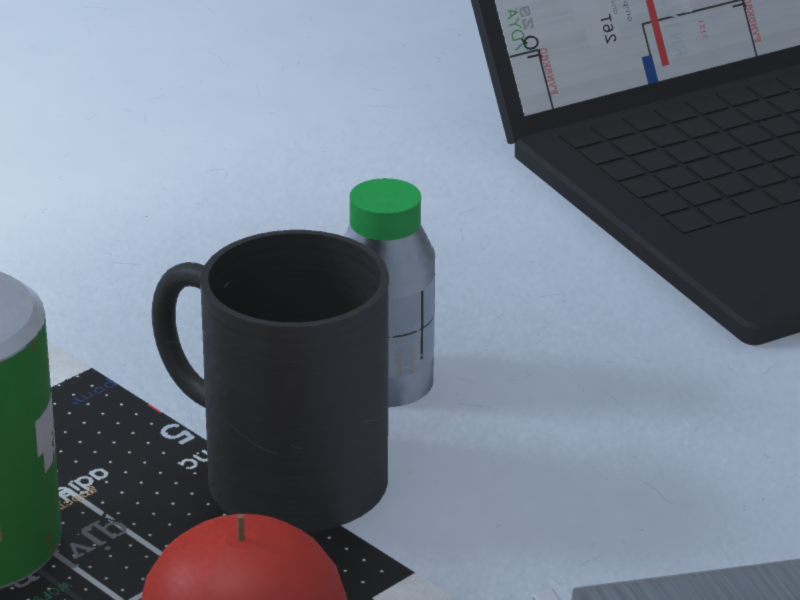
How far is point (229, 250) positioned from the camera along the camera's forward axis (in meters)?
1.061

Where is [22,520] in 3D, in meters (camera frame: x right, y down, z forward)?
(-0.144, 0.084, 1.015)

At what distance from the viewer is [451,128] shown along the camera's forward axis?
1359 millimetres

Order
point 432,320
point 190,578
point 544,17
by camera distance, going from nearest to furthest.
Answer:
point 190,578
point 432,320
point 544,17

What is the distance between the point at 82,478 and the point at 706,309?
0.299 m

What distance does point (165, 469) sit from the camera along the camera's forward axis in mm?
1099

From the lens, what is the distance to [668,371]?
3.825ft

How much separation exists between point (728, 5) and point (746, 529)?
399 mm

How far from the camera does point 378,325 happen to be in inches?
40.75

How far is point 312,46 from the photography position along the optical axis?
4.721 feet

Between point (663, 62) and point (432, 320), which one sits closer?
point (432, 320)

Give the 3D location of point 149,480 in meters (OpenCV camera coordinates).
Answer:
(-0.103, 0.074, 1.092)

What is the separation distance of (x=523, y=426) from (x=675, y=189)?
0.203 metres

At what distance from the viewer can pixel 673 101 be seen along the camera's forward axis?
4.461ft

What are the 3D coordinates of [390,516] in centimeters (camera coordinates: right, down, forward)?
(-0.4, 8.7, 107.3)

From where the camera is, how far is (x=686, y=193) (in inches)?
50.22

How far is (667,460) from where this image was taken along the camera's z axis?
1108 millimetres

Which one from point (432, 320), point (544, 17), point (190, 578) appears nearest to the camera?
point (190, 578)

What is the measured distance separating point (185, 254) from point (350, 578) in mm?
263

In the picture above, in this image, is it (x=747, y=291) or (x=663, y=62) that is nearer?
(x=747, y=291)

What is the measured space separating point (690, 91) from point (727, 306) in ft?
0.688

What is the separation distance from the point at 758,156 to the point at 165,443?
0.362 m
